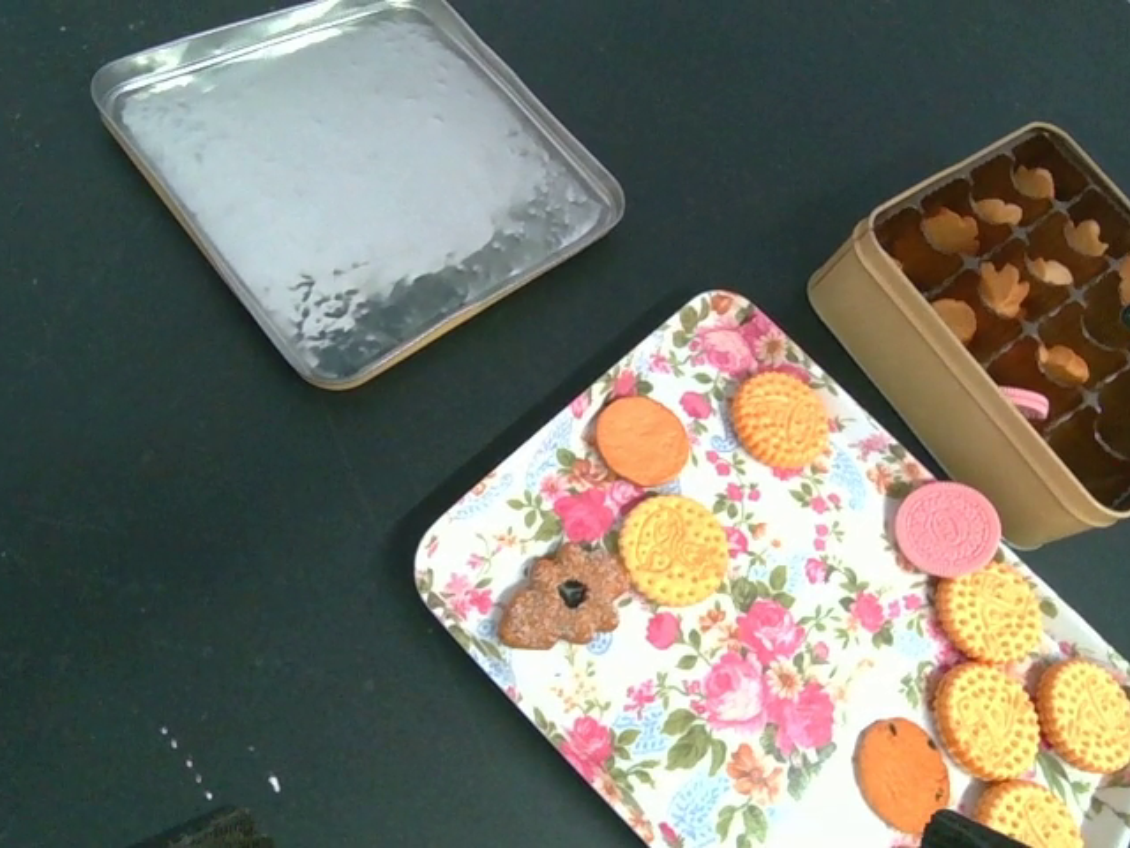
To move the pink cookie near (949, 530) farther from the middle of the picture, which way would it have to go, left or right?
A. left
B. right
B.
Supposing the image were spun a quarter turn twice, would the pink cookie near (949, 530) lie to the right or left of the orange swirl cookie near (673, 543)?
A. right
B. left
B.
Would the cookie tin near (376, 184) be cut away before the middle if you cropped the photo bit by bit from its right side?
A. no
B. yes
A.
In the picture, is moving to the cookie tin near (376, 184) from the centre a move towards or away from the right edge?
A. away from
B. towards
A.
